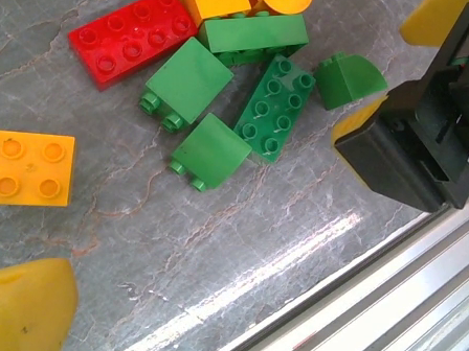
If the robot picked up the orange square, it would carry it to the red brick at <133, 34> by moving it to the right in the frame.
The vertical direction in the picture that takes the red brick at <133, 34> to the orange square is down.
